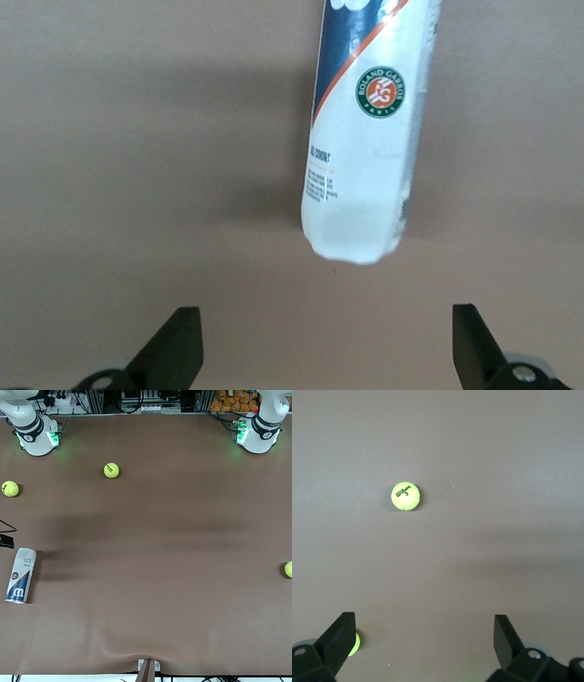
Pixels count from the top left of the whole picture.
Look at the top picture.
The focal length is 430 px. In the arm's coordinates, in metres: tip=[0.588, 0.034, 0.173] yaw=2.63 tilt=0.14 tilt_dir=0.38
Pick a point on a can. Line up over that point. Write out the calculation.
Can: pixel (370, 101)
Going straight down, the gripper lands at: (352, 212)
Gap right in the picture: about 0.012 m
Gap up in the picture: about 0.070 m
Picture right, in the arm's axes = (cos(yaw), sin(yaw)) = (cos(2.63), sin(2.63)) = (-0.872, 0.490)
Picture up, in the arm's axes = (-sin(yaw), cos(yaw)) = (-0.490, -0.872)
Move = gap right * picture right + gap up * picture up = 0.012 * (-0.872, 0.490) + 0.070 * (-0.490, -0.872) = (-0.045, -0.055) m
Goal = tip + move = (0.588, 0.034) + (-0.045, -0.055) = (0.543, -0.021) m
Distance to move = sqrt((-0.045)^2 + (-0.055)^2) = 0.071 m
Lined up before moving (within 0.02 m)? 0.071 >= 0.02, so no
